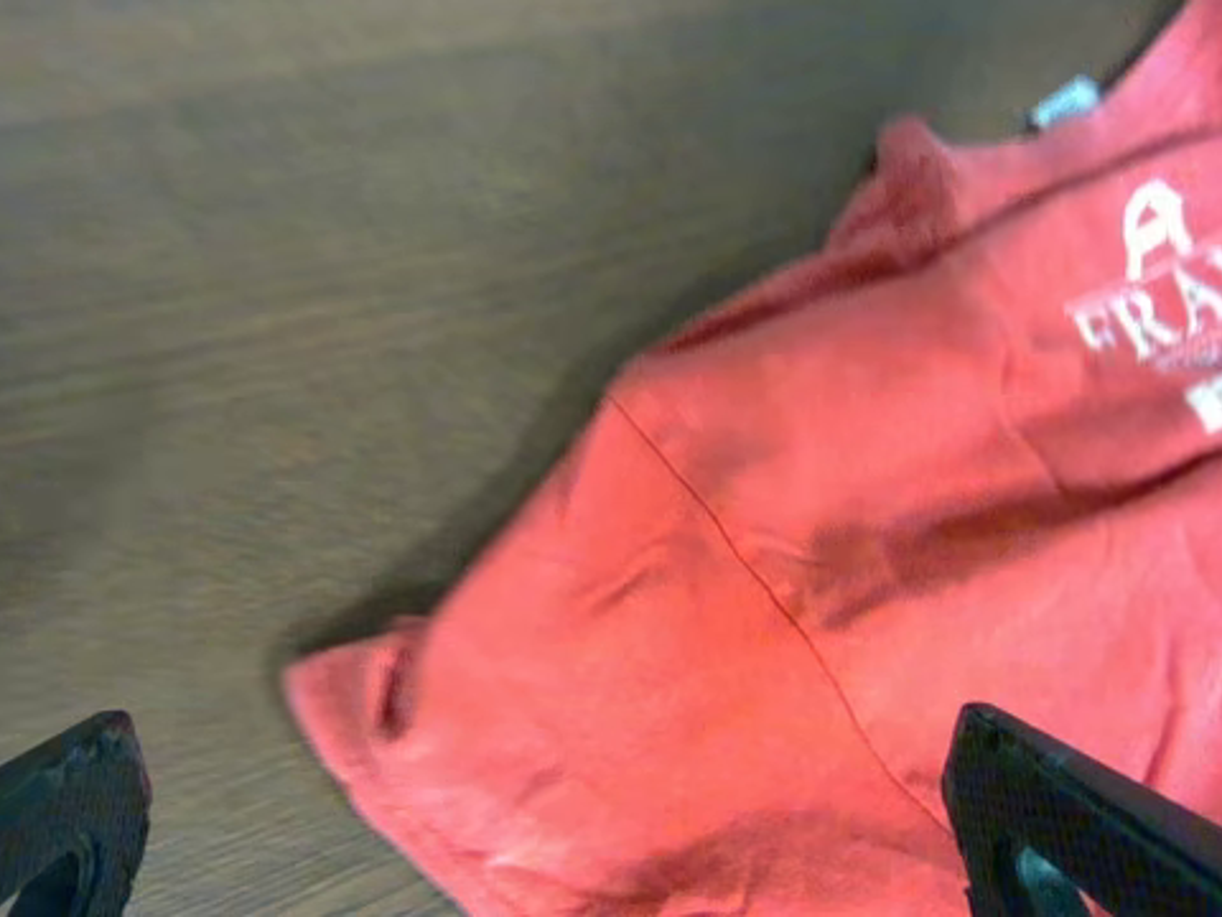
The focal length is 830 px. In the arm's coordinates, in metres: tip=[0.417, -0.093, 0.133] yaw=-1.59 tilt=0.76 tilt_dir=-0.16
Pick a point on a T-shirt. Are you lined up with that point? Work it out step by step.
T-shirt: pixel (966, 480)
Going straight down, the gripper lands at: (480, 727)
Offset right in the picture ≈ 0.152 m
Offset up in the picture ≈ 0.076 m
Picture right, in the arm's axes = (cos(yaw), sin(yaw)) = (cos(-1.59), sin(-1.59)) = (-0.019, -1.000)
Picture up, in the arm's axes = (-sin(yaw), cos(yaw)) = (1.000, -0.019)
Move = offset right × picture right + offset up × picture up = 0.152 × (-0.019, -1.000) + 0.076 × (1.000, -0.019) = (0.073, -0.153) m
New position = tip + move = (0.417, -0.093) + (0.073, -0.153) = (0.490, -0.246) m
Distance to move = √(0.073² + (-0.153)²) = 0.170 m
Lined up (within 0.02 m)? 0.170 ≥ 0.02, so no
